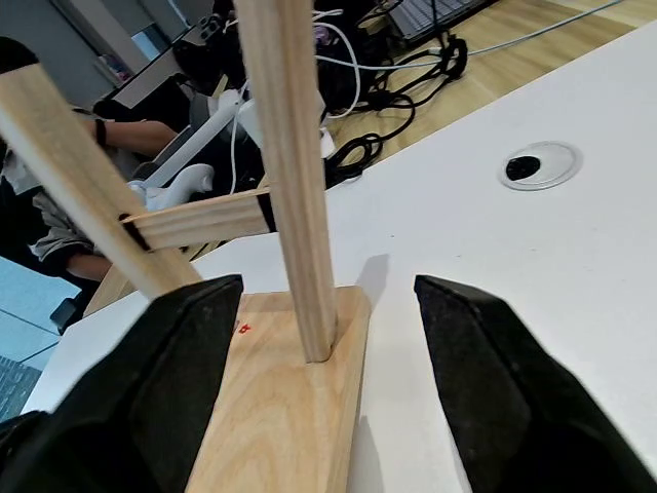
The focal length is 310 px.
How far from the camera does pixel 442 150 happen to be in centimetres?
33.7

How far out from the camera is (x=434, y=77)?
455mm

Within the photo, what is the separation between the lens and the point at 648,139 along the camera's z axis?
224 mm

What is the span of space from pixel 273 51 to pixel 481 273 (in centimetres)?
19.2

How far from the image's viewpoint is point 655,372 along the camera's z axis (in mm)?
149

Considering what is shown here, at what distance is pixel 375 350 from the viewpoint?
233 millimetres

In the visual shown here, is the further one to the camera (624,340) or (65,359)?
(65,359)

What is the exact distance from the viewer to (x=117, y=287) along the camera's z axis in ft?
1.933

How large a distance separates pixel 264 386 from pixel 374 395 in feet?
0.249

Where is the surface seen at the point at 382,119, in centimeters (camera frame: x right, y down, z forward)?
(8.0, -21.6, 46.3)

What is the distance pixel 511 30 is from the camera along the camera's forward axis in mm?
432

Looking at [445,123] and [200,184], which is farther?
[200,184]

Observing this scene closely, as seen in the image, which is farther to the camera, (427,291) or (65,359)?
(65,359)

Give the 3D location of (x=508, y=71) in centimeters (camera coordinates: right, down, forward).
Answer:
(21.8, -23.5, 37.8)

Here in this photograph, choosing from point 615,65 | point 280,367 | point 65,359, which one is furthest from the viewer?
point 65,359

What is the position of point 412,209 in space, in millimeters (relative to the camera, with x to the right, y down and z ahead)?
(83, -55, 307)

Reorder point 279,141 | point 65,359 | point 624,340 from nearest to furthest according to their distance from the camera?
point 279,141 → point 624,340 → point 65,359

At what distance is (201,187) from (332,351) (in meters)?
0.453

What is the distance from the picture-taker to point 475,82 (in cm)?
39.9

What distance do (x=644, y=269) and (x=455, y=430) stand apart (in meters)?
0.181

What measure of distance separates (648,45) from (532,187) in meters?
0.195

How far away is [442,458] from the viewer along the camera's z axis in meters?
0.174

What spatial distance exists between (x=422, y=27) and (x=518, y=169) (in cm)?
45.7
